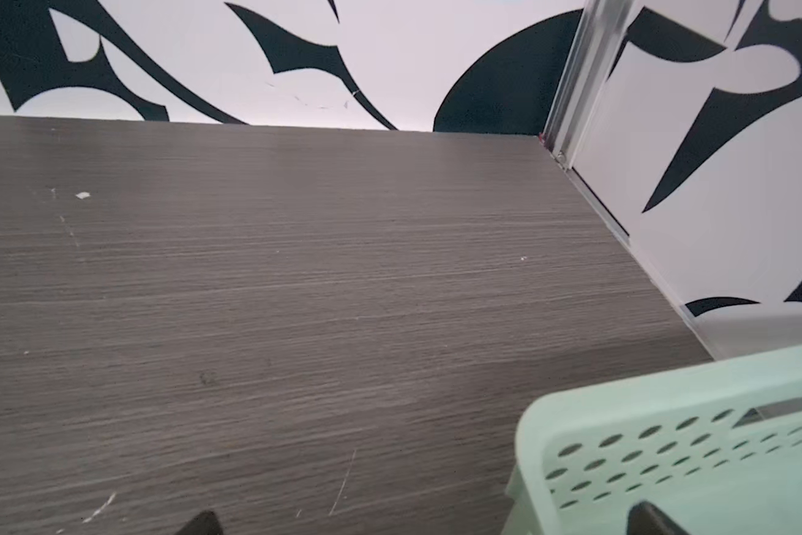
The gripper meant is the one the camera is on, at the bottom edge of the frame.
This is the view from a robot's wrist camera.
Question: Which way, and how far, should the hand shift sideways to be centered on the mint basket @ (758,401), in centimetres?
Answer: Roughly 12.3 centimetres right.

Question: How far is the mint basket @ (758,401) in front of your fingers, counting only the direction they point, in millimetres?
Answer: That'd be 55 millimetres.

